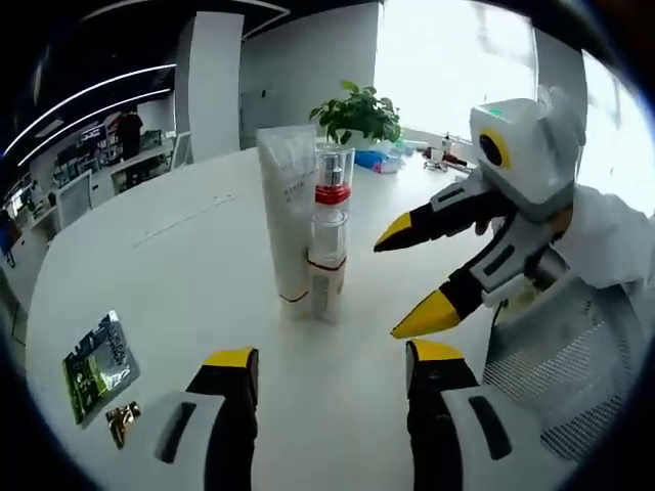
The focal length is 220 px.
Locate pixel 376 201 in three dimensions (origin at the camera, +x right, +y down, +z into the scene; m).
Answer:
(0.107, -0.107, 0.508)

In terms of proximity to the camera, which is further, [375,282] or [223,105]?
[223,105]

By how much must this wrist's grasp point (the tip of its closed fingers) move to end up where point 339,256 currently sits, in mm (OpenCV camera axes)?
(9, -42, 52)

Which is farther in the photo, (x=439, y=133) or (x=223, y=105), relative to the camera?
(x=223, y=105)

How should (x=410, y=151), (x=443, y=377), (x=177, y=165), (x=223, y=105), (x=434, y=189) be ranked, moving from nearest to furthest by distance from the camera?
(x=443, y=377)
(x=434, y=189)
(x=410, y=151)
(x=177, y=165)
(x=223, y=105)

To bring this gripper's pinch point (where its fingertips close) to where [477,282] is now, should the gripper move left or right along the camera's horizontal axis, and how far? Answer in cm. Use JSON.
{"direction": "right", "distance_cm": 8.6}

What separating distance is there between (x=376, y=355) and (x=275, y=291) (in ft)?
0.465

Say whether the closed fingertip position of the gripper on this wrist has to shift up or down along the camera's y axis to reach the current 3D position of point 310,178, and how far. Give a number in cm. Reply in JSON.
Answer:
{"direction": "up", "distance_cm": 10.3}

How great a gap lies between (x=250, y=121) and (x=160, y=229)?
3.510 metres

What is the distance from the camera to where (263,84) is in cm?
256.5

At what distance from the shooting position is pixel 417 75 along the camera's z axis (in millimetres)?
1633

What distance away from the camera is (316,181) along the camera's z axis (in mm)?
187

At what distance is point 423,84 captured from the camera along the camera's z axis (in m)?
1.659

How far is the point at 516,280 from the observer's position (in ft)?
0.276

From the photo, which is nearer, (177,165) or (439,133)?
(177,165)

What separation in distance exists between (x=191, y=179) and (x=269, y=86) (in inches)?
115.48

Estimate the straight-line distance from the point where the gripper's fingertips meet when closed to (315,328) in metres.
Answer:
0.104

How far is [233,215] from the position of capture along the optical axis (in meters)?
0.415

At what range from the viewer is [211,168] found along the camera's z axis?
0.723m

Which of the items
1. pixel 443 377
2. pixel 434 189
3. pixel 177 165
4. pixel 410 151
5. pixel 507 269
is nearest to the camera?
pixel 443 377

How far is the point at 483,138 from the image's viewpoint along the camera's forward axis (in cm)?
10.0

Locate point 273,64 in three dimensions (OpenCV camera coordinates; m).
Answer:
(-0.862, -2.698, 2.322)

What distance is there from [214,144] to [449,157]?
2.719m

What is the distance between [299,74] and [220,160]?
2406 mm

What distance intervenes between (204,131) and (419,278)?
2.951 meters

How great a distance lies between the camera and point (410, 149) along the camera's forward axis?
1149mm

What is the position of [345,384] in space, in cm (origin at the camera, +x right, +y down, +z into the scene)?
(1.3, 12.7, 17.0)
